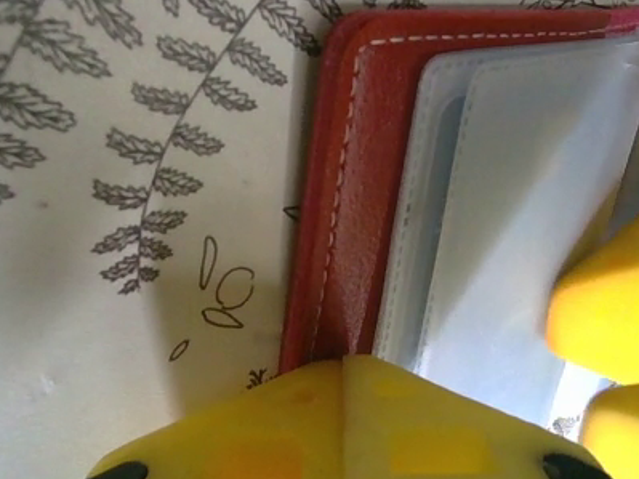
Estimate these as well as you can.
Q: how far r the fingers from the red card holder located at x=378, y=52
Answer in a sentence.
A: Right now, the red card holder located at x=378, y=52 is 5.1 centimeters from the gripper tips.
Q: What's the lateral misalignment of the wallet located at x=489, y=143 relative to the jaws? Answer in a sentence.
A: The side-to-side move that centers the gripper on the wallet located at x=489, y=143 is 2.2 centimeters right.
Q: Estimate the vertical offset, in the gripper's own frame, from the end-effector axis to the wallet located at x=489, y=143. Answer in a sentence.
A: Aligning the fingers with the wallet located at x=489, y=143, as seen in the wrist camera, takes a vertical move of 3.3 centimeters up.
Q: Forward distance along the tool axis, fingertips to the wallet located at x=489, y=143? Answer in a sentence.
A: Looking down the gripper's axis, the fingertips are behind the wallet located at x=489, y=143 by 1.6 centimeters.
